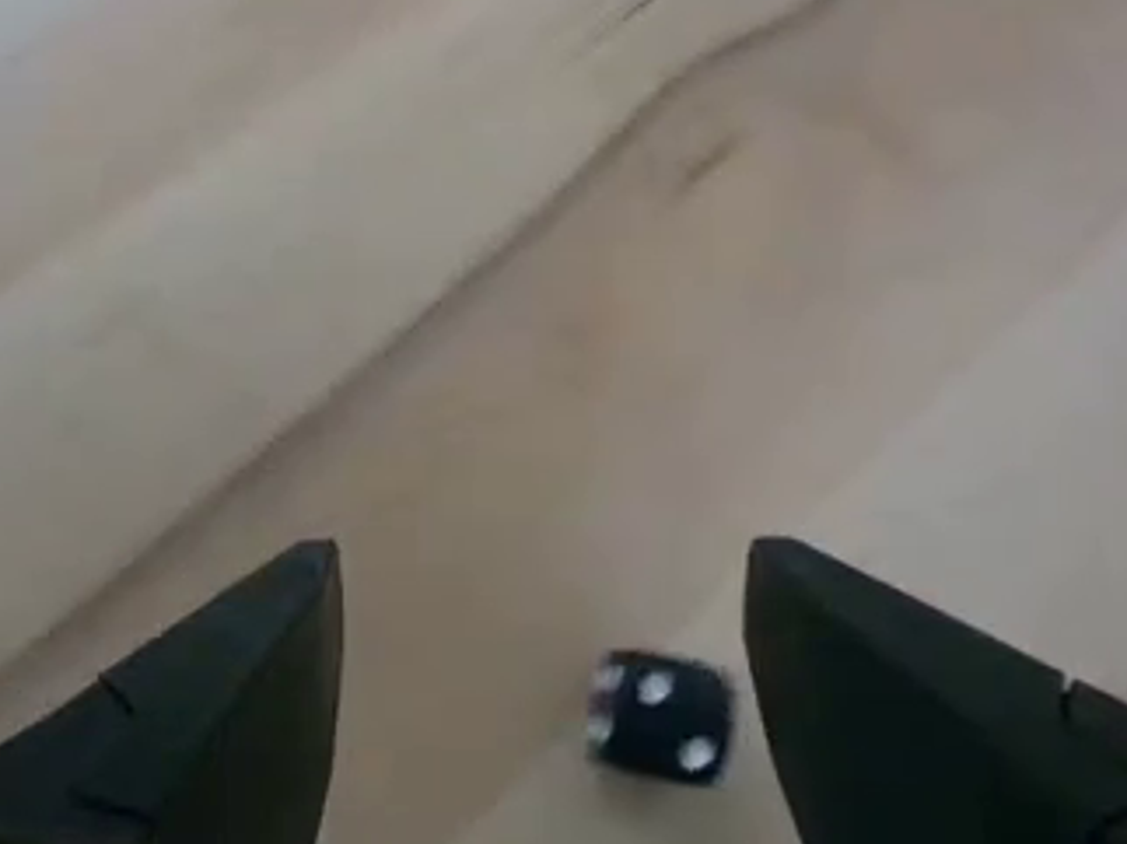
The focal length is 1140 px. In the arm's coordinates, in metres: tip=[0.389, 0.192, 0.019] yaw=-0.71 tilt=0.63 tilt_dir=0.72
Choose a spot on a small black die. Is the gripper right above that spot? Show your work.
Small black die: at (663, 702)
Spot straight below the gripper: (505, 608)
Error right in the picture ~ 0.016 m
Error up in the picture ~ -0.011 m
Picture right, in the arm's axes = (cos(yaw), sin(yaw)) = (cos(-0.71), sin(-0.71)) = (0.758, -0.652)
Picture up, in the arm's axes = (-sin(yaw), cos(yaw)) = (0.652, 0.758)
Move = error right * picture right + error up * picture up = 0.016 * (0.758, -0.652) + (-0.011) * (0.652, 0.758) = (0.005, -0.019) m
Target = tip + move = (0.389, 0.192) + (0.005, -0.019) = (0.394, 0.173) m
Length of the move = sqrt(0.005**2 + (-0.019)**2) = 0.01965 m
Lined up (within 0.02 m)? 0.01965 < 0.02, so yes
